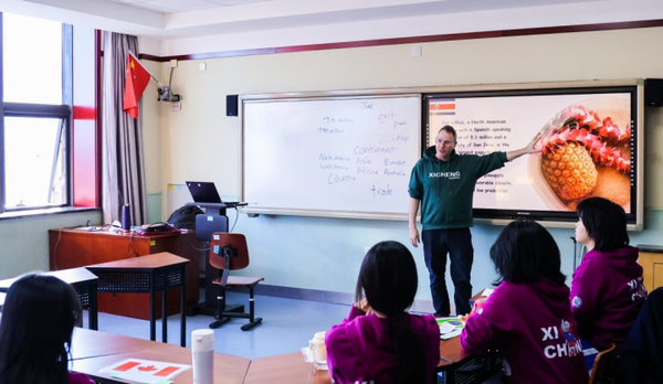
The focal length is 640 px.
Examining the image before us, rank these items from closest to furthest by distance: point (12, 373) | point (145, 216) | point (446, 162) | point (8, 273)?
point (12, 373), point (446, 162), point (8, 273), point (145, 216)

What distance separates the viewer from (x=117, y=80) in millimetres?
6445

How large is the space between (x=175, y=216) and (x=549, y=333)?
15.4 ft

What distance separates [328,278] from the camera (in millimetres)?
6184

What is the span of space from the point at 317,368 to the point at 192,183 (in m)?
3.67

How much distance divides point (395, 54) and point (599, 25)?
1.70m

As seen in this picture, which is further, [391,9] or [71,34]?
[71,34]

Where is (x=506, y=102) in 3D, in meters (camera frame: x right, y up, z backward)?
(1.44, 0.74, -5.24)

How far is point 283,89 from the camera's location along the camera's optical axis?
20.7ft

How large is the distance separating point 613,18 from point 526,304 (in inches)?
140

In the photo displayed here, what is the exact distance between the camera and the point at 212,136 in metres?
6.77

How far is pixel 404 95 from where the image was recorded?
18.4 feet

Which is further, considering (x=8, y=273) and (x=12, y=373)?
(x=8, y=273)

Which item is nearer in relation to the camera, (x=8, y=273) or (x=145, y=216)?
(x=8, y=273)

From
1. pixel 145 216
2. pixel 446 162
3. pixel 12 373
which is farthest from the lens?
pixel 145 216

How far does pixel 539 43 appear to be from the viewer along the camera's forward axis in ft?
17.0

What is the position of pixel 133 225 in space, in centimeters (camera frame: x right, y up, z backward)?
(-204, -35, -655)

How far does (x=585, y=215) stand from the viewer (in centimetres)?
271

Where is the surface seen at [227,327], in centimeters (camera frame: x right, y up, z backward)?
(-88, -114, -535)

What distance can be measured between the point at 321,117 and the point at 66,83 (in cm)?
265

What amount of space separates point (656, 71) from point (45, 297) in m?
4.62

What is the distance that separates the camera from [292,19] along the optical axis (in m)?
5.84

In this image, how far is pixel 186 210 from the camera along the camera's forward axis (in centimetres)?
634
